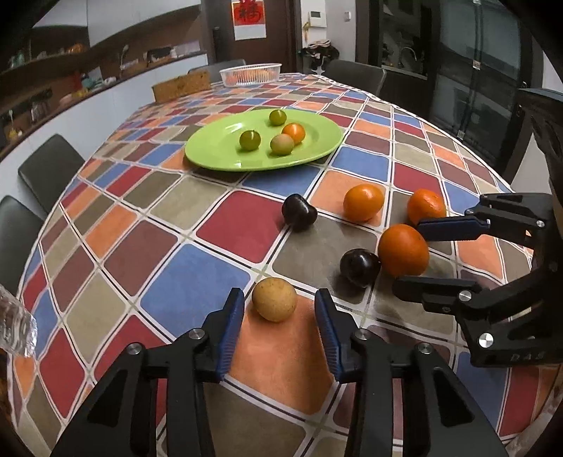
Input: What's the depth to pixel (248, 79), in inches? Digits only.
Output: 26.9
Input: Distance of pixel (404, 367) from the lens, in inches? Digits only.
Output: 2.4
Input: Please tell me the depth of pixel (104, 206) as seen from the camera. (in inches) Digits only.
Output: 9.0
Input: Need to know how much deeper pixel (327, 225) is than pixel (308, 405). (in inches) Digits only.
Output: 3.4
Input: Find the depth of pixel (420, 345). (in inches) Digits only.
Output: 2.5
